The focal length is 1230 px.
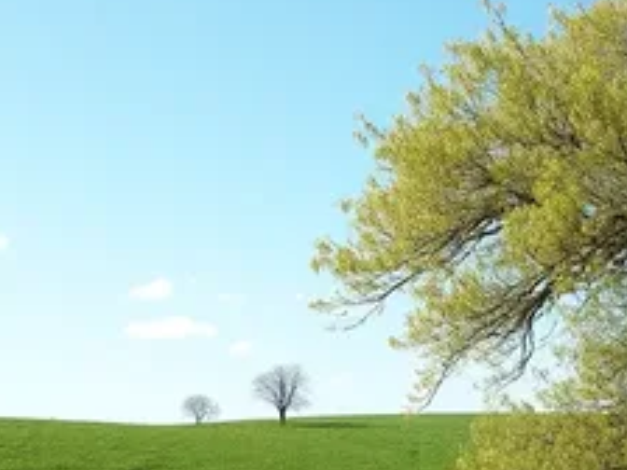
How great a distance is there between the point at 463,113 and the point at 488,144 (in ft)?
1.98

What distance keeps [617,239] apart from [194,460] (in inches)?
1683

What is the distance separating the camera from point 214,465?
53.4 meters

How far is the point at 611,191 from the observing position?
14.4 metres

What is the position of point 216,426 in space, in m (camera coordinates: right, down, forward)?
(-5.65, 11.77, 78.95)

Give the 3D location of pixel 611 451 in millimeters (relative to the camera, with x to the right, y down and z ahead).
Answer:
(3836, 2829, 15670)

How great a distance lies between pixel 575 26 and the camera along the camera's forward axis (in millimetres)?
18322

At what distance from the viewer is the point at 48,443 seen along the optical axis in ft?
192

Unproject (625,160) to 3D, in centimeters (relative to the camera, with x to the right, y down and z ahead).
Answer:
(364, -87, 1413)

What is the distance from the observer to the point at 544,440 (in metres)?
15.7

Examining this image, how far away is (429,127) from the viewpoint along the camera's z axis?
15708mm

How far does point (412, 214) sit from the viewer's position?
50.9 ft

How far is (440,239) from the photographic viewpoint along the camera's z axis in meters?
15.9

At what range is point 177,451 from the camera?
58.2 metres

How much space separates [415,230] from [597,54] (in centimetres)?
473

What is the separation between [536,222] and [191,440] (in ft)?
170
